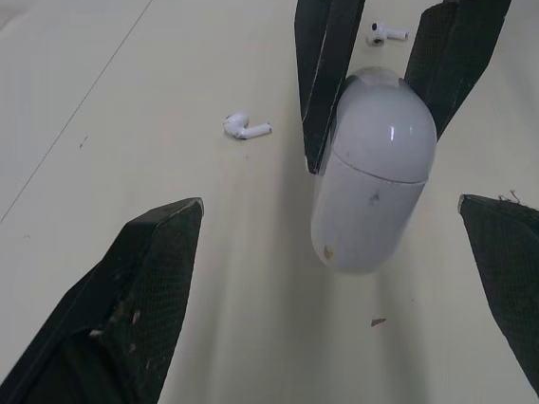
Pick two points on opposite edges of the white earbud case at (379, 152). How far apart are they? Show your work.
Real span ≈ 5.0 cm
Edge pixels: (345, 273), (400, 79)
Span in pixels = √((400 - 345)² + (273 - 79)²) = 202 px
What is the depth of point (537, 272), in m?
0.07
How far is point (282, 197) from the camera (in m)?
0.21
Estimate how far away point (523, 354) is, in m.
0.07
